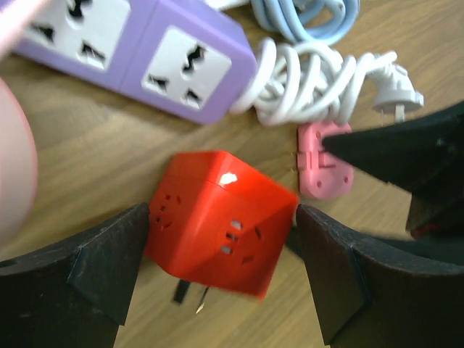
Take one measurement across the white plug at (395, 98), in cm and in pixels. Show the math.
Real size ≈ 3.5 cm
Edge pixels: (380, 74), (405, 113)
Size in pixels = √((405 − 380)² + (113 − 74)²) = 46 px
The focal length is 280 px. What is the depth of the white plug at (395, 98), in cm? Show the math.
Depth = focal length × real size / size in pixels = 280 × 3.5 / 46 = 21.3 cm
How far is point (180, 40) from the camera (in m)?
0.12
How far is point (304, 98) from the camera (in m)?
0.18
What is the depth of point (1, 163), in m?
0.09
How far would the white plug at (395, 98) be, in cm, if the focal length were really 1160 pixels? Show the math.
Depth = focal length × real size / size in pixels = 1160 × 3.5 / 46 = 88.3 cm
